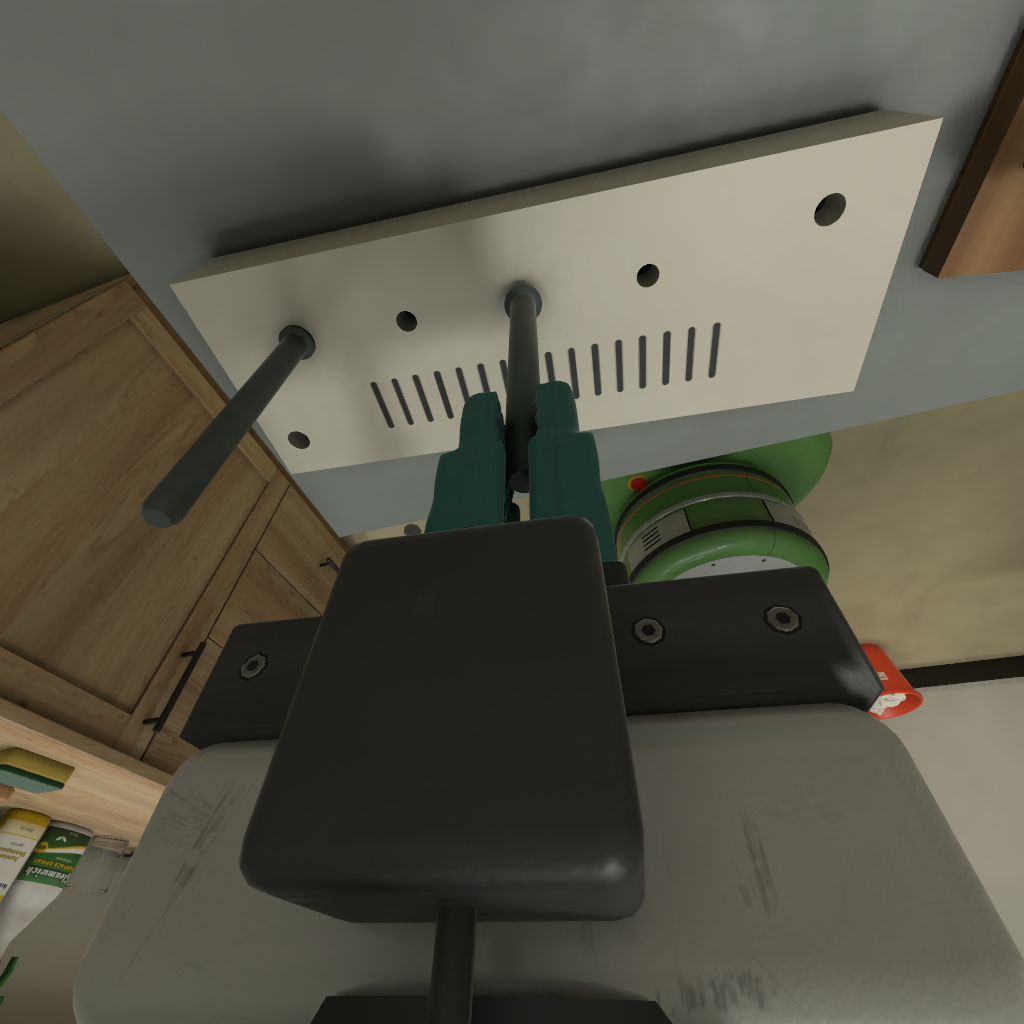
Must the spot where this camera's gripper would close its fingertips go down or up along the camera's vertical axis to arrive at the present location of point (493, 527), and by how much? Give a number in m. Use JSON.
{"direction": "down", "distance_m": 0.030}

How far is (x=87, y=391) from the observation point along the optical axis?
86.1 cm

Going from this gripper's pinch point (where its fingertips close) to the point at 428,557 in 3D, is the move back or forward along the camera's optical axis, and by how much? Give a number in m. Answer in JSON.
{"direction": "back", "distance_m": 0.100}

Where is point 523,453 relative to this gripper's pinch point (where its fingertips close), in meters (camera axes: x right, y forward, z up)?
(-0.001, -0.021, -0.012)

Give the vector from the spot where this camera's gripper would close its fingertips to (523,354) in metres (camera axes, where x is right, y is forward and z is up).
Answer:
(0.000, 0.024, 0.031)

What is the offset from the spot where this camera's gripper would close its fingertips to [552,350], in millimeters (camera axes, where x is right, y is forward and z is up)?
(18, 99, 57)

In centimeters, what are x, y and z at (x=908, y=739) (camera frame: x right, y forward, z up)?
(159.3, 194.0, -91.4)

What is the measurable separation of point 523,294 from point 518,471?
129 millimetres

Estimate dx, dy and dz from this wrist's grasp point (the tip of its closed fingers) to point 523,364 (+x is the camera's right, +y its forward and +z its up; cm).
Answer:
(0.0, 1.8, 2.5)

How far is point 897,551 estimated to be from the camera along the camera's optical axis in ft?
5.23

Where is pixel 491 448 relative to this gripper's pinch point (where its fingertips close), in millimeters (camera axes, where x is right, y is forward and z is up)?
(-9, -30, -12)

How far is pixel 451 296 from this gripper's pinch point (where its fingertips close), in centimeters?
11.7

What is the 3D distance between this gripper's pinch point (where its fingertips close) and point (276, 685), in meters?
0.11

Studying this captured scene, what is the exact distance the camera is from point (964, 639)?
1944mm

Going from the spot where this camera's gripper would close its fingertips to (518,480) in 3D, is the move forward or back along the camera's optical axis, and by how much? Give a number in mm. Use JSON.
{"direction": "back", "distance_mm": 21}

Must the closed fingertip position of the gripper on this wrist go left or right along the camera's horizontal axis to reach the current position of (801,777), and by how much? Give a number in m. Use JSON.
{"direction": "right", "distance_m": 0.027}

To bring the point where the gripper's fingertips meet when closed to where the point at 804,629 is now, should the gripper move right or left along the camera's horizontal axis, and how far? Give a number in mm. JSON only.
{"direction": "right", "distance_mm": 35}

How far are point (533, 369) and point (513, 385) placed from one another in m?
0.01

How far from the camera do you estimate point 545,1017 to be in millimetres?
40
